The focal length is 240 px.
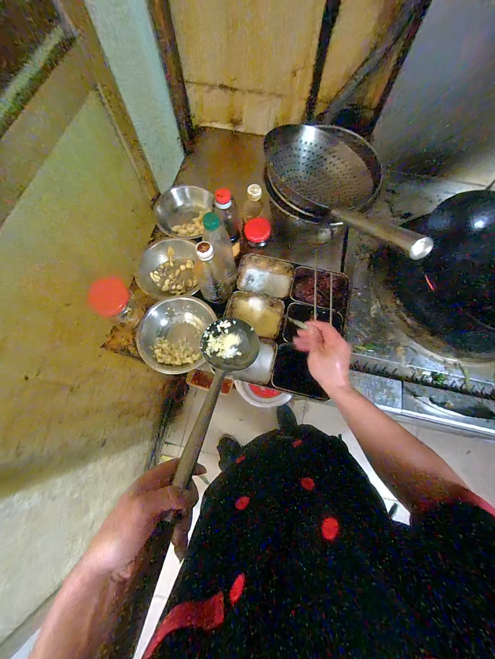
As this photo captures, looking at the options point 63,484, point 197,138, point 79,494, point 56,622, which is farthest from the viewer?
point 197,138

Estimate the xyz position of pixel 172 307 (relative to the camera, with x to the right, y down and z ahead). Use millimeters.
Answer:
(-191, -56, 618)

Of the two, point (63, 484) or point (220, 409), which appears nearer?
point (63, 484)

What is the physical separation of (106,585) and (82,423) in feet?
1.59

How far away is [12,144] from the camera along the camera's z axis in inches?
13.23

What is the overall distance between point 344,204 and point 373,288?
0.25m

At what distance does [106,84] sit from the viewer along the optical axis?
18.15 inches

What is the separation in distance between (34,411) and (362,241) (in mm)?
883

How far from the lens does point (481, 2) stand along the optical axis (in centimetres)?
46.0

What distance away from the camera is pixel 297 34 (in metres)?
0.64

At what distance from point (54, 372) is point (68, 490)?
345mm

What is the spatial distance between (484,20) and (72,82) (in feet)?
2.55

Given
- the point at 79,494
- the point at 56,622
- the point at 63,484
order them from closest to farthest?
the point at 56,622
the point at 63,484
the point at 79,494

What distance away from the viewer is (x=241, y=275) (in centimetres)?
62.8

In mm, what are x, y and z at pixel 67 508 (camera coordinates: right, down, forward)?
(-466, 463, 626)

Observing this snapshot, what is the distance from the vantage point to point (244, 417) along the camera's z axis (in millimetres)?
1315

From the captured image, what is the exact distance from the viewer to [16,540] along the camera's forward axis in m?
0.49

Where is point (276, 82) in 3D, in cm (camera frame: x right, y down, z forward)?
(9.0, -75.8, 74.1)

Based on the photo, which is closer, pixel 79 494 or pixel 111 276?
pixel 111 276

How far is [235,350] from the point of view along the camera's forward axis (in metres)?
0.55

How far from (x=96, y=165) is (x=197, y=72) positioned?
1.818 ft

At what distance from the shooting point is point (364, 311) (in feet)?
2.34

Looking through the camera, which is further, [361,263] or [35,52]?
[361,263]
